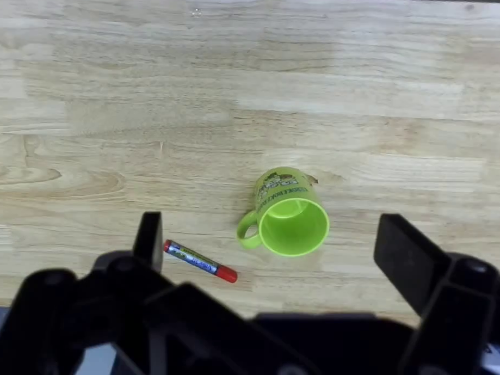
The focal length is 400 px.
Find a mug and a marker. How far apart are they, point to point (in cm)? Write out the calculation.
Mug: at (290, 216), depth ~ 57.7 cm
Marker: at (174, 249), depth ~ 62.1 cm
Gap across the image ~ 17.9 cm
Depth gap = 62.1 - 57.7 = 4.4 cm
Distance = sqrt(gap across the image**2 + depth gap**2) = sqrt(17.9**2 + 4.4**2) = 18.4 cm
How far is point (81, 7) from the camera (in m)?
0.487
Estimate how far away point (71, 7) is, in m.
0.488
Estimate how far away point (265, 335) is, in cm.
7.9
